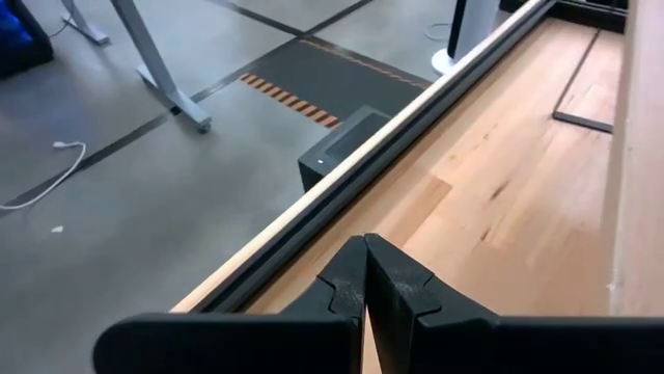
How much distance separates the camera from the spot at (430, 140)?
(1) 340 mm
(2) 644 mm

1

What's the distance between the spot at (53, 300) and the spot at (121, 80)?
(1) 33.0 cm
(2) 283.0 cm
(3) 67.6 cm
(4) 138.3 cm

4

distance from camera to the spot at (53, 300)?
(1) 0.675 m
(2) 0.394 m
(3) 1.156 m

3

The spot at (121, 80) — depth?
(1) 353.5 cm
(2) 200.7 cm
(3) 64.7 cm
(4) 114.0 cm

2

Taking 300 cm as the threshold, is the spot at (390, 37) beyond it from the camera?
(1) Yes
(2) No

2

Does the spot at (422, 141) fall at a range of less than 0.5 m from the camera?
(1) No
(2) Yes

2

